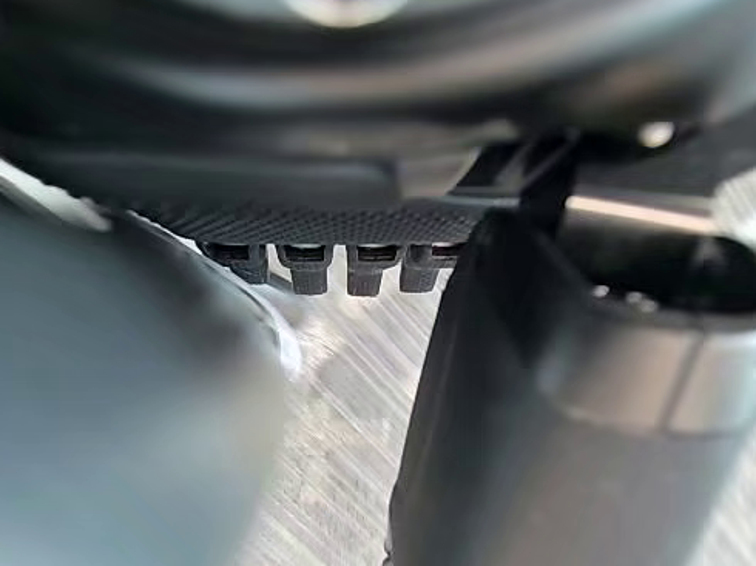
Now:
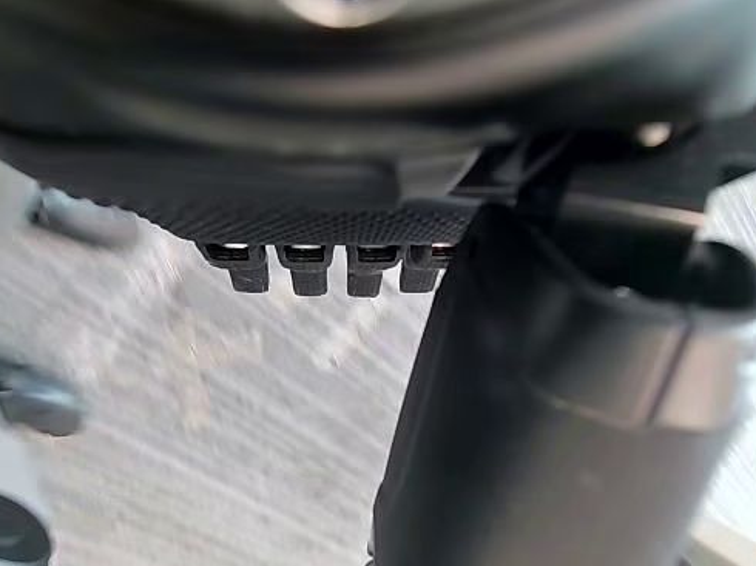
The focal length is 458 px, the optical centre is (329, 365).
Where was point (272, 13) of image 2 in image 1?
moved
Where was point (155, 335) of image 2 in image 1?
[304, 429]
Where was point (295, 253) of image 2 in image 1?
on the gripper
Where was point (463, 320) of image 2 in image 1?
on the gripper
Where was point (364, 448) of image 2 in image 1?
out of view
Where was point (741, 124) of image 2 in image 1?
on the gripper
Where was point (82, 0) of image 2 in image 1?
on the gripper
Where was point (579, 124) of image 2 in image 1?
on the gripper
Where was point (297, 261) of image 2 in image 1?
on the gripper
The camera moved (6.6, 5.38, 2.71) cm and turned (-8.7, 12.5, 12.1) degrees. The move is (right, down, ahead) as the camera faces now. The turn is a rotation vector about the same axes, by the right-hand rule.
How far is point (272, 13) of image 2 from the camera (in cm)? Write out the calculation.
In image 1: it moved, so can't triangulate
Depth ≈ 3.8 cm
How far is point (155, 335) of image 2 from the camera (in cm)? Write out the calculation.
In image 1: (304, 429)
Lens distortion: small
Corrected for the turn = (304, 429) rotated by (8.7, -12.5, -12.1) degrees = (209, 375)
Disparity in x = 209 - 155 = 54 px
Pixels from centre = 209 - 329 = -120 px
Depth = (focal length × move right - pixels from centre × move ahead) / disparity = (458 × 6.6 - (-120) × 2.71) / 54 = (3022.8 - (-325.2)) / 54 = 3348 / 54 = 62.0 cm
